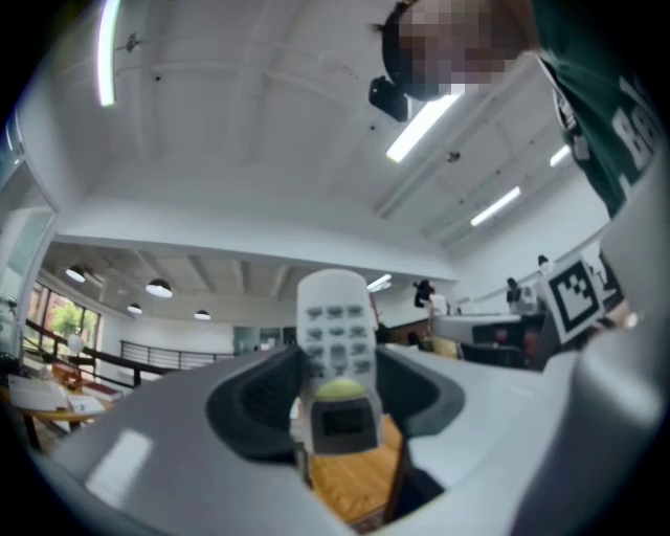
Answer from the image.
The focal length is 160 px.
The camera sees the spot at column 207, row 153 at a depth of 1.66 m.
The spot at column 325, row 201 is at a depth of 2.42 m.
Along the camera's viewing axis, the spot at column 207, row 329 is 5.14 m out.
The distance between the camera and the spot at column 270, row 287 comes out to 5.93 m.
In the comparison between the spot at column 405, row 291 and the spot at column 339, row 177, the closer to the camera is the spot at column 339, row 177.
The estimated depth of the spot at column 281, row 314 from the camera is 6.79 m.
